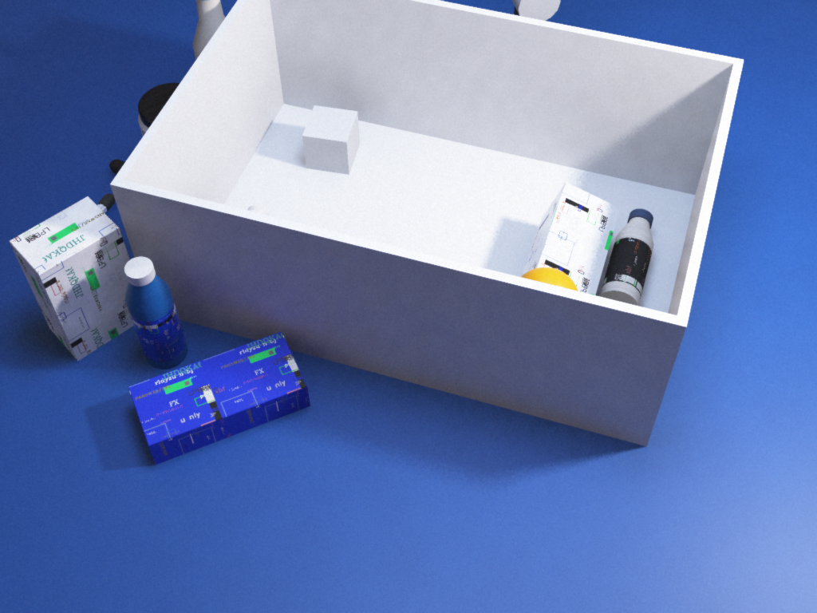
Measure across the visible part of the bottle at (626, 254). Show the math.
True size ≈ 4.5 cm
Endpoints: (612, 250), (649, 260)
Size in the image = √((649 − 612)² + (260 − 250)²) = 38 px
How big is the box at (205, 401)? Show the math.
True size ≈ 17.8 cm
Endpoints: (141, 425), (297, 367)
Size in the image = √((297 − 141)² + (425 − 367)²) = 166 px
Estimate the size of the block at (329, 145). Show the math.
True size ≈ 8.3 cm
Endpoints: (326, 171), (335, 109)
Size in the image = √((335 − 326)² + (171 − 109)²) = 63 px
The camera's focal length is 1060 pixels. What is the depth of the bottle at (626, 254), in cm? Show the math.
Distance from the camera = focal length × true size / size in the image = 1060 × 4.5 / 38 = 125.5 cm
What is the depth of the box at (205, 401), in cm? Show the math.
Distance from the camera = focal length × true size / size in the image = 1060 × 17.8 / 166 = 113.7 cm
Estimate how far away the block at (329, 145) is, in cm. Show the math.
Distance from the camera = focal length × true size / size in the image = 1060 × 8.3 / 63 = 139.7 cm
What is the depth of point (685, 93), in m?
1.268
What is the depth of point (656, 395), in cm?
108.4
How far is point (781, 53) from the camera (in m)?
1.561
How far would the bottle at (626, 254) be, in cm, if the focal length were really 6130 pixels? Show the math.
Distance from the camera = focal length × true size / size in the image = 6130 × 4.5 / 38 = 725.9 cm
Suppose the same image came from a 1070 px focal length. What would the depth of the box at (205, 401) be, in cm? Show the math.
Distance from the camera = focal length × true size / size in the image = 1070 × 17.8 / 166 = 114.7 cm
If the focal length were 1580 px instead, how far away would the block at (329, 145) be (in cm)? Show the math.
Distance from the camera = focal length × true size / size in the image = 1580 × 8.3 / 63 = 208.2 cm
